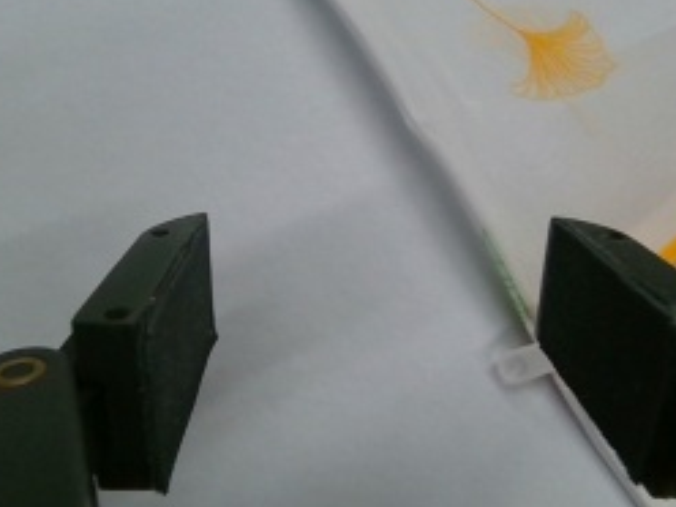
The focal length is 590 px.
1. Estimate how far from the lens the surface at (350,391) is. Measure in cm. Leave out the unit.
14.4
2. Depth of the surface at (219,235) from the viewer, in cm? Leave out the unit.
14.9
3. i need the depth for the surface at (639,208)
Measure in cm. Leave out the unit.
19.4
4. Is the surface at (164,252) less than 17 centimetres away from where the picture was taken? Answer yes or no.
Yes.
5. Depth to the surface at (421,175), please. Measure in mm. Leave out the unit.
173
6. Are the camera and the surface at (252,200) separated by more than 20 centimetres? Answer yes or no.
No.
